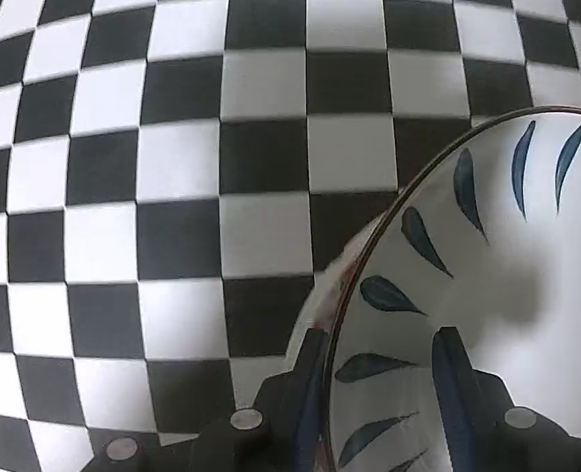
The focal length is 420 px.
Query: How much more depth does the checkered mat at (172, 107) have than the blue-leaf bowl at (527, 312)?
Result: Approximately 6.5 cm
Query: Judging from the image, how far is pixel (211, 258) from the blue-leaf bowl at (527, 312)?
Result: Approximately 15.0 cm
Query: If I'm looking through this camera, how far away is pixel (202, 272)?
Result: Approximately 20.9 cm
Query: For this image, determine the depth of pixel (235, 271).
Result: Approximately 20.8 cm
